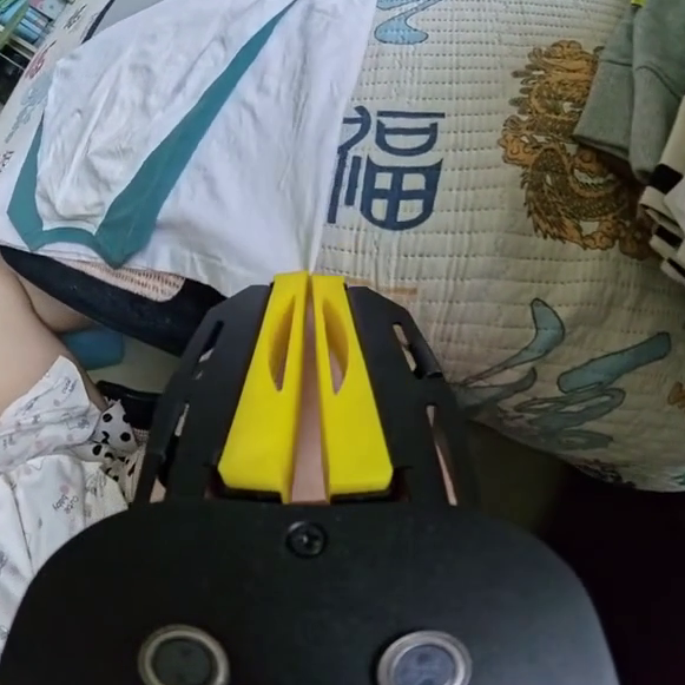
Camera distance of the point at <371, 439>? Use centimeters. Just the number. 7.2
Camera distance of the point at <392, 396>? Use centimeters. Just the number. 7.9
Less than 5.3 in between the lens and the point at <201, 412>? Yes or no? Yes
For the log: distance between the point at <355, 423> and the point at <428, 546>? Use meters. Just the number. 0.031
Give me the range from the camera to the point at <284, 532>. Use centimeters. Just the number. 5.1
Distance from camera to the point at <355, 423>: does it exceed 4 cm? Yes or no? Yes
